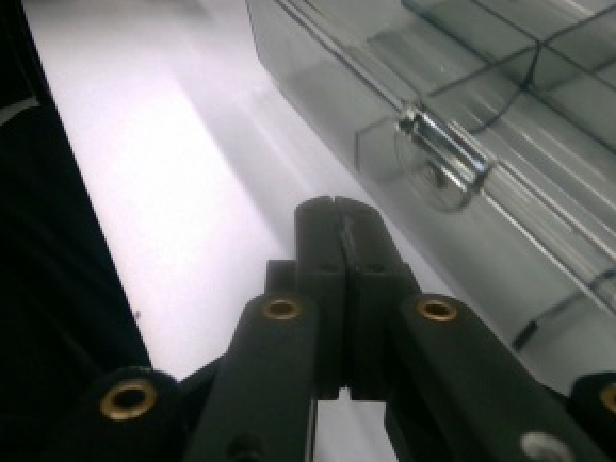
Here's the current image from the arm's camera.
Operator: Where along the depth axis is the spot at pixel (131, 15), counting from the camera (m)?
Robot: 0.200 m
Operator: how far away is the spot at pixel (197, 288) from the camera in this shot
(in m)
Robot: 0.125 m
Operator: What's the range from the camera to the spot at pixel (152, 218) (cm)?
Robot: 13.9 cm
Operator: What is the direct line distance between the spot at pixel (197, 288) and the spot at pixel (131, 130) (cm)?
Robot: 7.0 cm
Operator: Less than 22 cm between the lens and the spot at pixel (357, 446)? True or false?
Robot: true
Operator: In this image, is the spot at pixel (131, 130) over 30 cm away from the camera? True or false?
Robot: false
